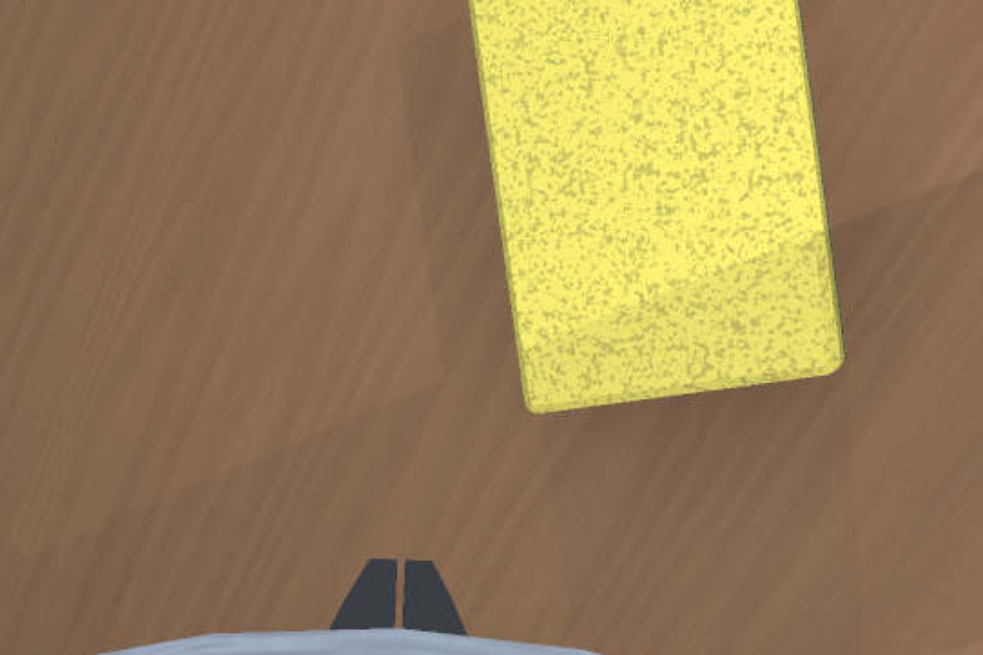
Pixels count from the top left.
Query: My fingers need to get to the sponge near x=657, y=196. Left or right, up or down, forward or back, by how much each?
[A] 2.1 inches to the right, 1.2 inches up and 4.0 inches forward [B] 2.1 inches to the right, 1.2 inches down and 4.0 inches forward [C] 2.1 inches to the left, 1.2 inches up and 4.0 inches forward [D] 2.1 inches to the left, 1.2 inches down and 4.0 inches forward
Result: A
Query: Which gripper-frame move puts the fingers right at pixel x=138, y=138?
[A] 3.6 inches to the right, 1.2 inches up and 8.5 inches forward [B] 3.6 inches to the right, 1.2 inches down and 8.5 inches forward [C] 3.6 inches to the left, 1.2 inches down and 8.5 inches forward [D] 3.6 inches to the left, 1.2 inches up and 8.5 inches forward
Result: D
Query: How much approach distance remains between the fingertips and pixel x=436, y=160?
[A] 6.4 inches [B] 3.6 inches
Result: A
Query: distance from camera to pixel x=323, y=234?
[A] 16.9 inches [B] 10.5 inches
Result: B
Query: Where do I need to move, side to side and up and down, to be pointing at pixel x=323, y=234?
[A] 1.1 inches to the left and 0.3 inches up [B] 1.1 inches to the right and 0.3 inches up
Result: A
